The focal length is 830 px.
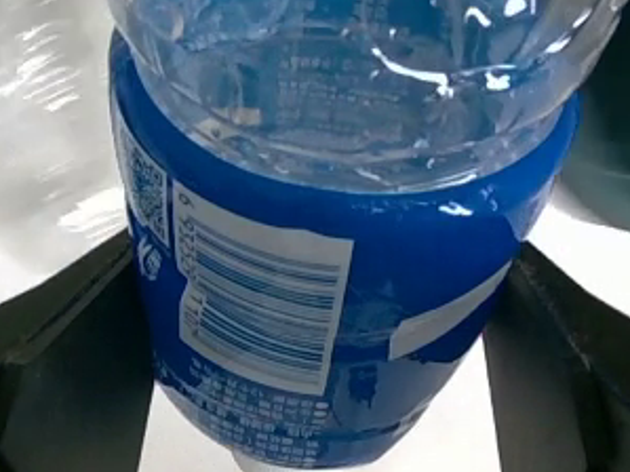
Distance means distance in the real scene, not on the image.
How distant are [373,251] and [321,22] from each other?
0.029m

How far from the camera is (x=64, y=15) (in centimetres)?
36.7

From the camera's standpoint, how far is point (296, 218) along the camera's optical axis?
0.305ft

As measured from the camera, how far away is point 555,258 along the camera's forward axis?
633 millimetres

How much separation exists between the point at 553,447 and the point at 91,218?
1.172 feet

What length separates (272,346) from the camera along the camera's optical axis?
0.110 meters

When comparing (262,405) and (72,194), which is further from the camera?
(72,194)

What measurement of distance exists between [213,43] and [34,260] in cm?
34.1

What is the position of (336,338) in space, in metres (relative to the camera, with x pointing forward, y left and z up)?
(0.106, -0.003, -0.013)

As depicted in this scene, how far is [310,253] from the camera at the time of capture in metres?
0.095

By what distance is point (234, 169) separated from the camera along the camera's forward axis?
0.093 metres

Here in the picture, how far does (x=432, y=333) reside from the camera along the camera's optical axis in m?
0.111

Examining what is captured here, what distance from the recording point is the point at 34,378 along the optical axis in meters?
0.090

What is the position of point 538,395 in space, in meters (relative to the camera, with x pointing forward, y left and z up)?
(0.101, -0.027, -0.019)

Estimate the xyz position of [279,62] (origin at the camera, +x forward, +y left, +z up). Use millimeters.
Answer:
(101, 4, 21)

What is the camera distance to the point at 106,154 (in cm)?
41.0

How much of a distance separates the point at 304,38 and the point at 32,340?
0.154 feet

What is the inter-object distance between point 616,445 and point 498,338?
2.21 inches

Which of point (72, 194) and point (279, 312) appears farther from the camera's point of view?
point (72, 194)

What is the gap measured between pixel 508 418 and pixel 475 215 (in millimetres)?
41
